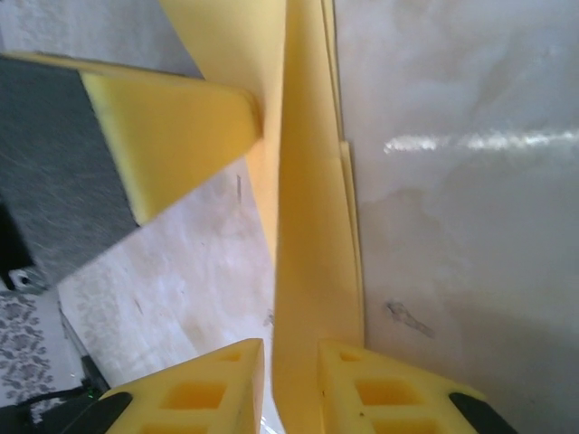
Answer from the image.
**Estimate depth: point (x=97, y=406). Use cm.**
Approximately 6.1 centimetres

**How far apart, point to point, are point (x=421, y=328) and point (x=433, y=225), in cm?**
Approximately 2.5 centimetres

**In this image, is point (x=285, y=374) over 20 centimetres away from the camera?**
No

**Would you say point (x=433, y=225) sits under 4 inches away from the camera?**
Yes

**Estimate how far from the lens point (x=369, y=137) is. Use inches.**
Approximately 3.3 inches

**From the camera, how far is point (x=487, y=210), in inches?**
Approximately 2.7 inches

